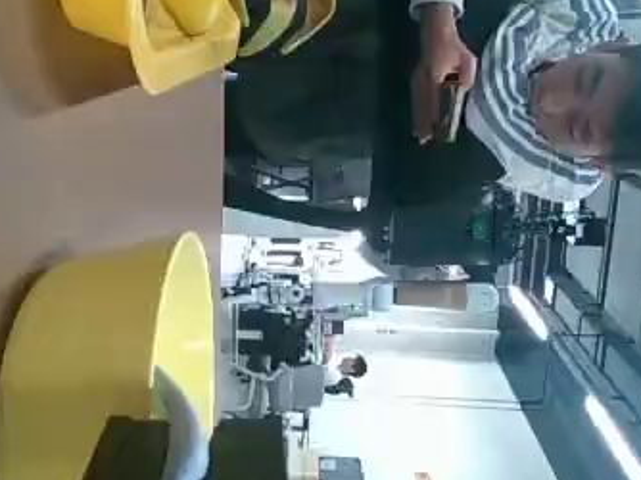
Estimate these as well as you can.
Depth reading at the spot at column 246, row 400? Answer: Somewhere near 5.61 metres.
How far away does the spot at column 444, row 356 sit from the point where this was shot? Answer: Close to 6.76 metres.
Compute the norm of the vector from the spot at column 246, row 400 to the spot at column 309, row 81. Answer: Roughly 4.65 metres.
